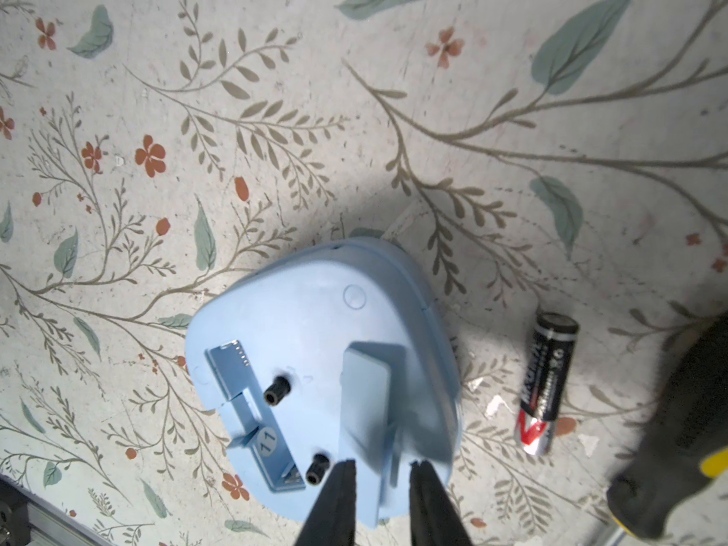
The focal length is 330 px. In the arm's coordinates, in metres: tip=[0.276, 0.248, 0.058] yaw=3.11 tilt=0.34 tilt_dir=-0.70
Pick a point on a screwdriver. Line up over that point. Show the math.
Screwdriver: pixel (715, 409)
Going straight down, the gripper lands at: (394, 460)
Gap right in the picture ≈ 0.088 m
Gap up in the picture ≈ 0.020 m
Picture right, in the arm's axes = (cos(yaw), sin(yaw)) = (cos(3.11), sin(3.11)) = (-1.000, 0.032)
Picture up, in the arm's axes = (-sin(yaw), cos(yaw)) = (-0.032, -1.000)
Move = gap right × picture right + gap up × picture up = 0.088 × (-1.000, 0.032) + 0.020 × (-0.032, -1.000) = (-0.089, -0.017) m
Target = tip + move = (0.276, 0.248) + (-0.089, -0.017) = (0.187, 0.231) m
Length of the move = √((-0.089)² + (-0.017)²) = 0.091 m
Lined up already (within 0.02 m)? 0.091 ≥ 0.02, so no
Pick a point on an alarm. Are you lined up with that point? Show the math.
Alarm: pixel (296, 316)
Going straight down, the gripper lands at: (394, 460)
Gap right in the picture ≈ -0.032 m
Gap up in the picture ≈ 0.039 m
Picture right, in the arm's axes = (cos(yaw), sin(yaw)) = (cos(3.11), sin(3.11)) = (-1.000, 0.032)
Picture up, in the arm's axes = (-sin(yaw), cos(yaw)) = (-0.032, -1.000)
Move = gap right × picture right + gap up × picture up = -0.032 × (-1.000, 0.032) + 0.039 × (-0.032, -1.000) = (0.031, -0.040) m
Target = tip + move = (0.276, 0.248) + (0.031, -0.040) = (0.307, 0.208) m
Length of the move = √(0.031² + (-0.040)²) = 0.051 m
Lined up (within 0.02 m)? 0.051 ≥ 0.02, so no
